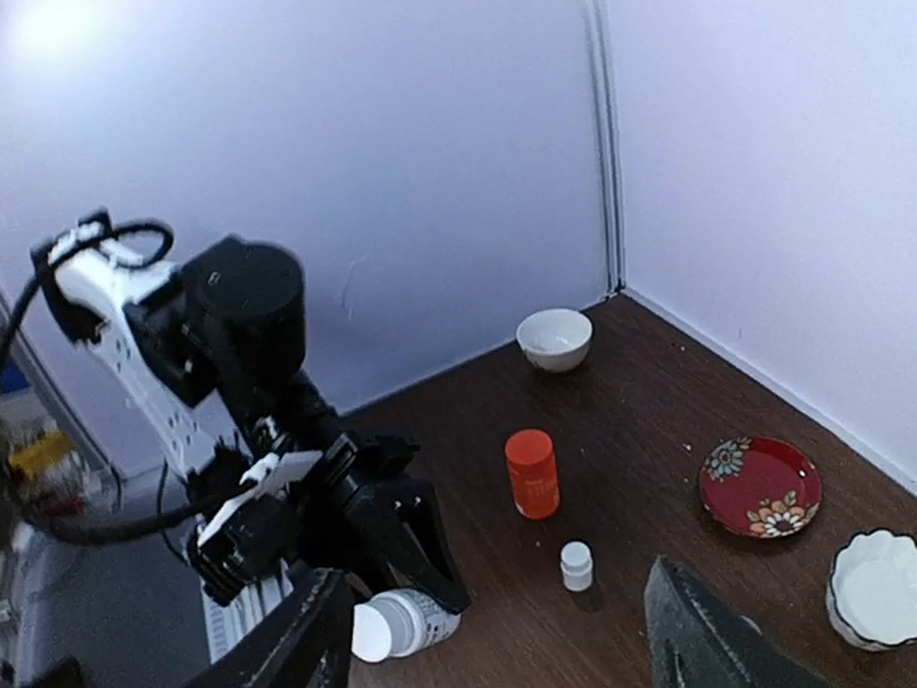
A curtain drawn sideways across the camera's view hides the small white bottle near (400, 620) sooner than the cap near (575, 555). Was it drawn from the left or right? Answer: left
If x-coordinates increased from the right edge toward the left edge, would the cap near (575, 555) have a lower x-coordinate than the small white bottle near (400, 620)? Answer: yes
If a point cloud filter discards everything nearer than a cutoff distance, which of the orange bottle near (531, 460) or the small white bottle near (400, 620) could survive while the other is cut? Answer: the orange bottle
